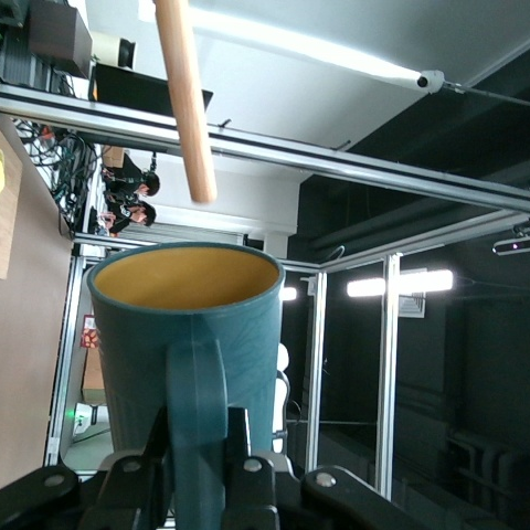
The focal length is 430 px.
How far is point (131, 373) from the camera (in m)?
0.16
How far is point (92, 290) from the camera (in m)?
0.16
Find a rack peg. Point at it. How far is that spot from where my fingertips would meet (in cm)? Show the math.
Where the fingertips would meet: at (201, 431), depth ~ 16.4 cm
Rack peg: at (183, 97), depth ~ 14.9 cm
Ahead = object depth - fingertip depth = 14.9 - 16.4 = -1.5 cm
Right of the fingertips ~ -0.5 cm
Down from the fingertips ~ -12.2 cm
Total distance = sqrt(ahead**2 + right**2 + down**2) = sqrt((-1.5)**2 + (-0.5)**2 + (-12.2)**2) = 12.3 cm
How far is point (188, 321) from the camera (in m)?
0.15
